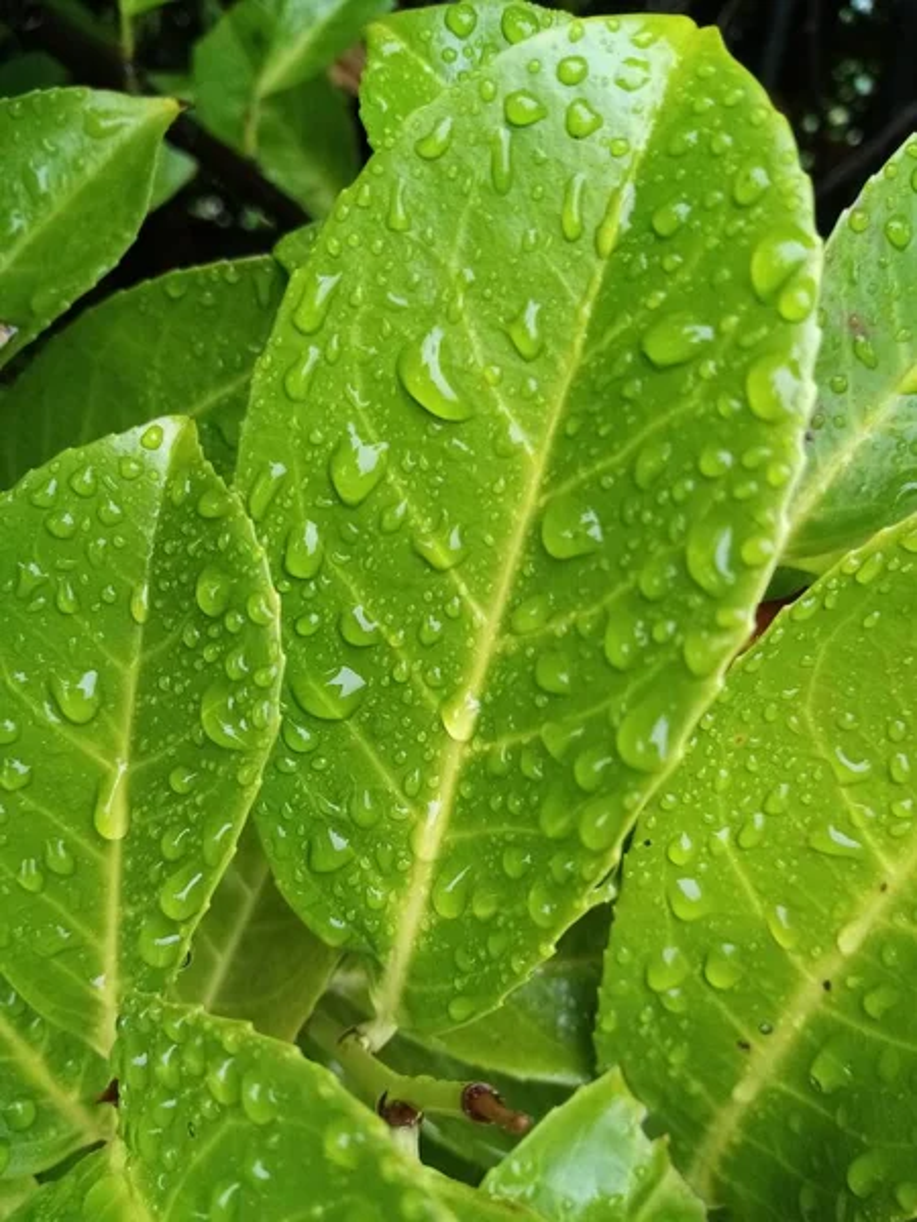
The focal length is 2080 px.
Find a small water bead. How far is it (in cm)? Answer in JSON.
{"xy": [430, 377], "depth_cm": 19.6}
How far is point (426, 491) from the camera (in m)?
0.199
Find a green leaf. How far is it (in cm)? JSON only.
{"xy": [518, 491], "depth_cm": 19.6}
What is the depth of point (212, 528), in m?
0.196
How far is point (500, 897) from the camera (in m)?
0.203
